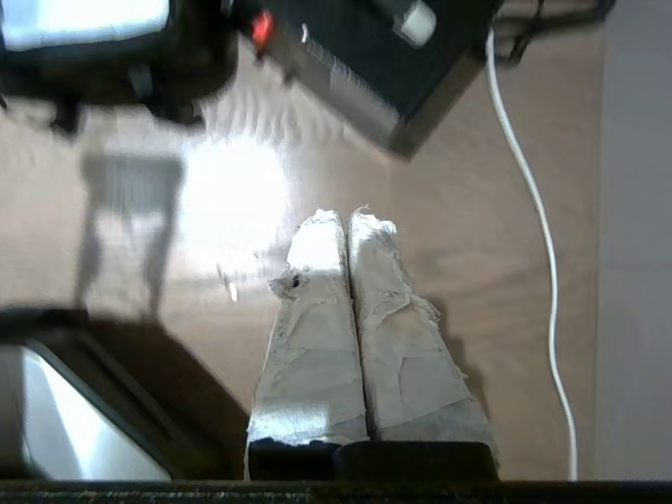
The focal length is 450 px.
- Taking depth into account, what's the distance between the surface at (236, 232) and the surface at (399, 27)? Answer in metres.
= 0.311
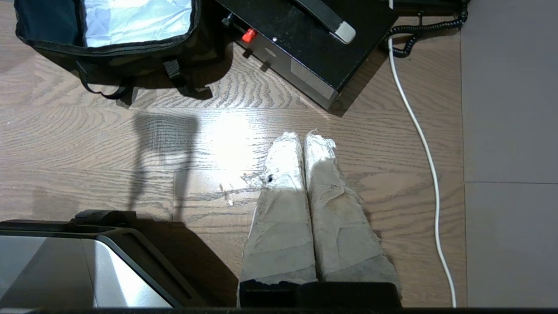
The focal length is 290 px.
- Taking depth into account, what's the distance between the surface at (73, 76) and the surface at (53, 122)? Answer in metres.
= 0.108
